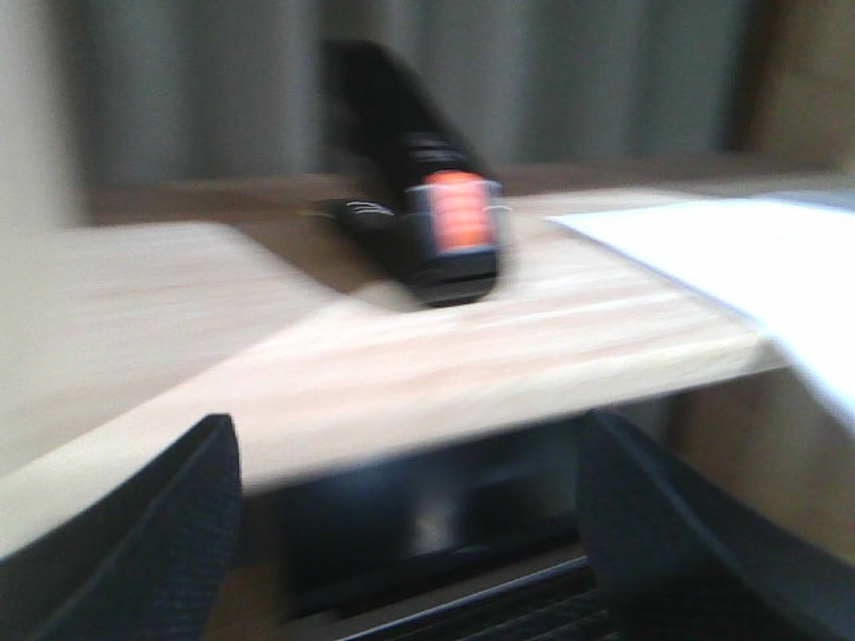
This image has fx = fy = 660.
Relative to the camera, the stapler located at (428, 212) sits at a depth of 24.5 cm.
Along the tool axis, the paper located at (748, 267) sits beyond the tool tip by 20.5 cm.
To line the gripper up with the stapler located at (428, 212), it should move 0.9 cm right and 0.9 cm up.
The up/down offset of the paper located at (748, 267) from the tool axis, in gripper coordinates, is 3.7 cm down.
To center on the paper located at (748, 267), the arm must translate right.
